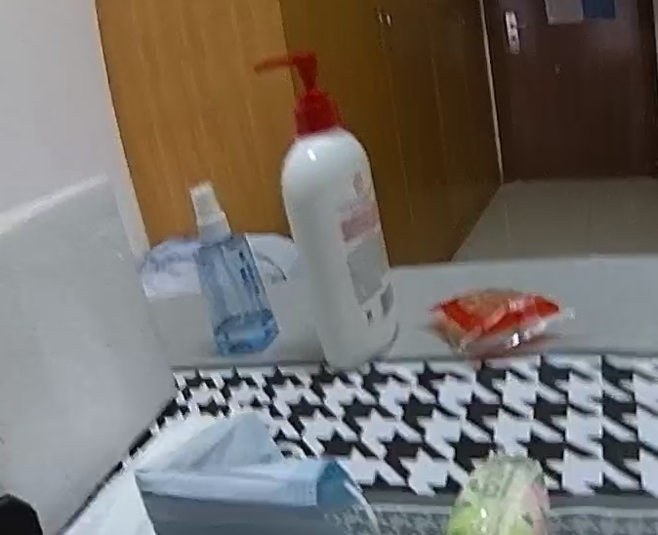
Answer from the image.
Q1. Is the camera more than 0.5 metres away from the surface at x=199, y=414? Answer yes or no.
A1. no

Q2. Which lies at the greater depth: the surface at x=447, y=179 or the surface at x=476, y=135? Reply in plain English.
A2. Of the pair the surface at x=447, y=179 and the surface at x=476, y=135, the one farther out is the surface at x=476, y=135.

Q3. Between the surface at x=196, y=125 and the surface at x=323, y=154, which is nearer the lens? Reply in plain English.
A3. The surface at x=323, y=154 and the surface at x=196, y=125 differ in depth, and the closer of them is the surface at x=323, y=154.

